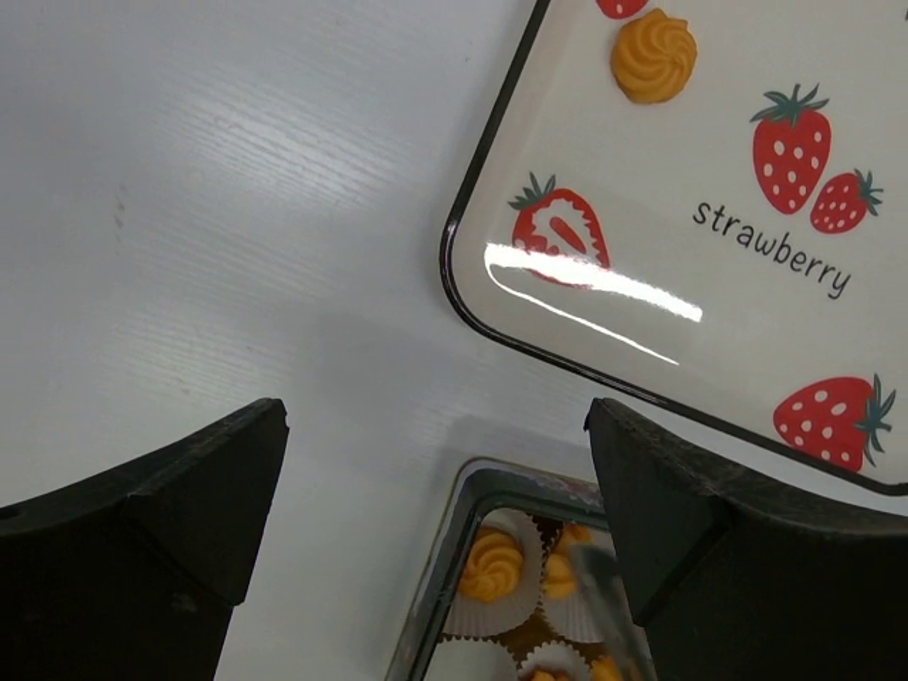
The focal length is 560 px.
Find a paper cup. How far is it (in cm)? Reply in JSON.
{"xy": [549, 659], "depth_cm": 31.7}
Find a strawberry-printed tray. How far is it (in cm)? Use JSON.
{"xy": [698, 248], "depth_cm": 29.8}
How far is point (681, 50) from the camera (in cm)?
26.2
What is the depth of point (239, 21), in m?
0.244
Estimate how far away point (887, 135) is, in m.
0.299
